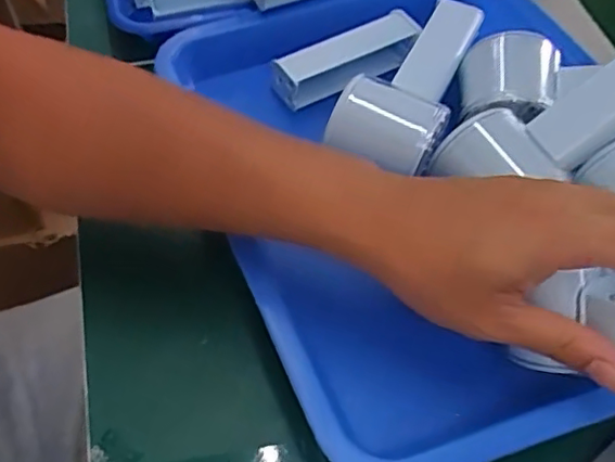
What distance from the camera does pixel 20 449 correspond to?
0.462 metres

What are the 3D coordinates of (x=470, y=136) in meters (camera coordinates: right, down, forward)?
(0.087, -0.051, 0.382)

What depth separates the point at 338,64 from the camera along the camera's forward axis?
1.456 ft

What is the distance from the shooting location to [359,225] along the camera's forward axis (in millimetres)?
296

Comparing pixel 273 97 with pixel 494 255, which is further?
pixel 273 97

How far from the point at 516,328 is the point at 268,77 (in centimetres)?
25.2

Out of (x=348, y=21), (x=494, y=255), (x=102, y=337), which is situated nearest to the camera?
(x=494, y=255)

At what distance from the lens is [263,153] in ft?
1.021

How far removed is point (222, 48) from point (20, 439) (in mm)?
329

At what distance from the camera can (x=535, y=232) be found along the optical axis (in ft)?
0.937

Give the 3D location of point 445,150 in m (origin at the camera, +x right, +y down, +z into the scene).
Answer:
(0.076, -0.045, 0.391)

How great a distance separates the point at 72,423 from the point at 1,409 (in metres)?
0.062

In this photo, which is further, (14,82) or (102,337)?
(102,337)

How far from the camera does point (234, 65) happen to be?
46.9 centimetres

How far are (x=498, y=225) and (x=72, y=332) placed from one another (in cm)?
37.0

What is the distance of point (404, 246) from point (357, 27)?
0.739 feet

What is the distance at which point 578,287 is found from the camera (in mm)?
303

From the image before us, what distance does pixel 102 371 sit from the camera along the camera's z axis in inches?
13.35

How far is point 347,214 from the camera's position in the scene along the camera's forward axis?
0.297m

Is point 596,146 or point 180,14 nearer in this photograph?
point 596,146

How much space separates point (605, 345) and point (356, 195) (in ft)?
0.391

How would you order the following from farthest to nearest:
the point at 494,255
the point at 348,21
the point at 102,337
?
the point at 348,21 → the point at 102,337 → the point at 494,255

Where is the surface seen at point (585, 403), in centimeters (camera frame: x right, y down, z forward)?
(12.3, 7.9, 31.2)
